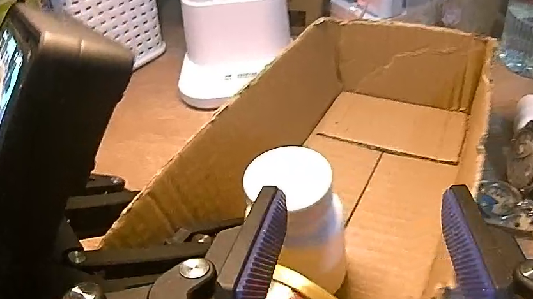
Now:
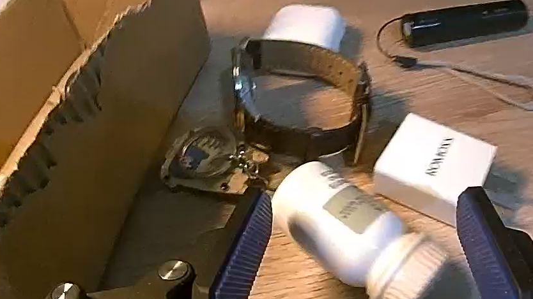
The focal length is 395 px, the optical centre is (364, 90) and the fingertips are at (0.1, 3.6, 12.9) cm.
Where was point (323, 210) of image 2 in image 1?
out of view
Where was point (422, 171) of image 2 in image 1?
out of view
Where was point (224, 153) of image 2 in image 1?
[511, 202]
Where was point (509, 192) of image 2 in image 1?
out of view
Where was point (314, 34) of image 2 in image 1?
out of view
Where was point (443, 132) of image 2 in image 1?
out of view
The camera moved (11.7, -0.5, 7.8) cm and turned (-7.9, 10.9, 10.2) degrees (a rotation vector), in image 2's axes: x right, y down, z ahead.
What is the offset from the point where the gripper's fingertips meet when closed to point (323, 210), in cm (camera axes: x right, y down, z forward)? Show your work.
Match in image 1: out of view, so can't triangulate
Depth by eye ≈ 12.4 cm
Right of the camera = (x - centre x) · depth / focal length = (323 - 364) · 12.4 / 395 = -1.3 cm
Down from the camera = (y - centre y) · depth / focal length = (210 - 90) · 12.4 / 395 = 3.8 cm
Offset = (right, down, depth) - fingertips = (-1.3, 3.8, 12.4) - (0.1, 3.6, 12.9) = (-1.4, 0.2, -0.5) cm
Between the fingers? yes
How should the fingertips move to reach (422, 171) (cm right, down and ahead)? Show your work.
Match in image 1: out of view, so can't triangulate
Depth by eye ≈ 14.8 cm
Right of the camera = (x - centre x) · depth / focal length = (422 - 364) · 14.8 / 395 = 2.2 cm
Down from the camera = (y - centre y) · depth / focal length = (171 - 90) · 14.8 / 395 = 3.0 cm
Offset = (right, down, depth) - fingertips = (2.2, 3.0, 14.8) - (0.1, 3.6, 12.9) = (2.1, -0.6, 1.9) cm
Between the fingers? no
